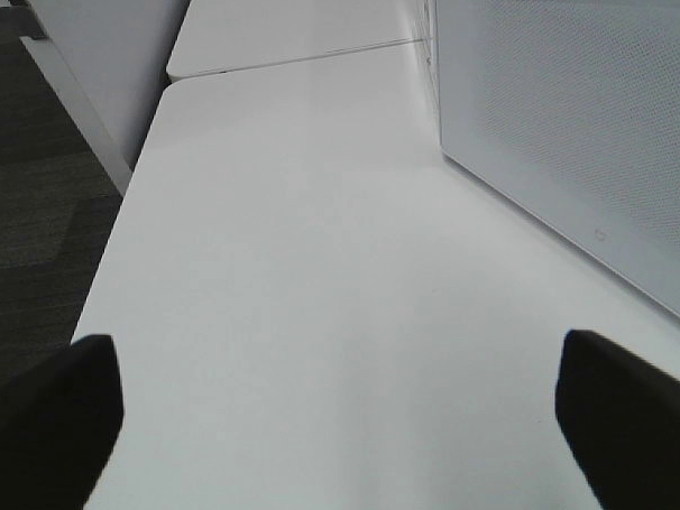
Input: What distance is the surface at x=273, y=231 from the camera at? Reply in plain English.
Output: I'd estimate 19.9 in.
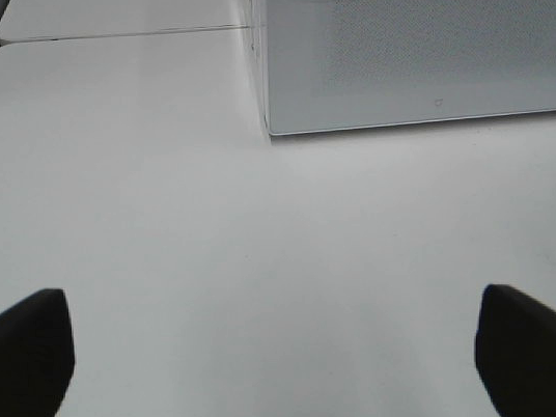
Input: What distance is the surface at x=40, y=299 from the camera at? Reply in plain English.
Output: I'd estimate 4.3 in.
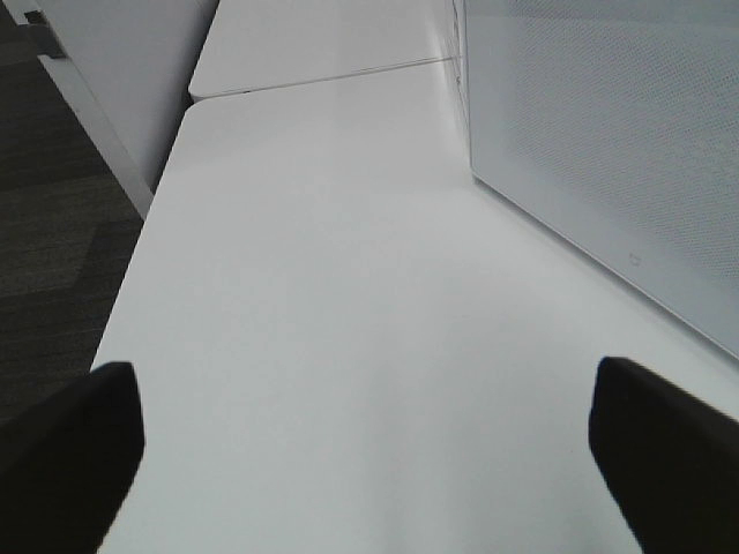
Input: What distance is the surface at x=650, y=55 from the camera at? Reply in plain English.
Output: I'd estimate 11.7 in.
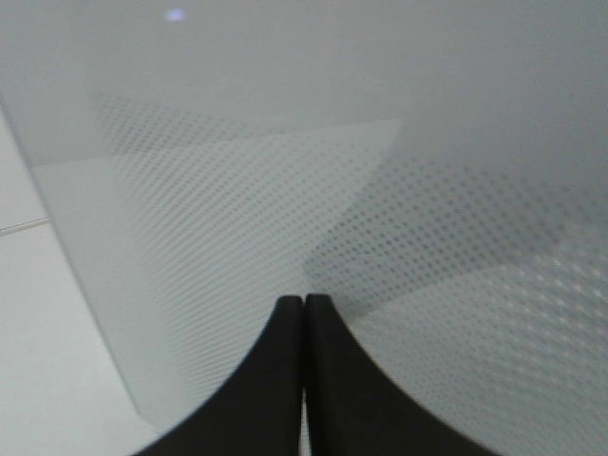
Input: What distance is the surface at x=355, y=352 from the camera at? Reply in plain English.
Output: I'd estimate 3.5 in.
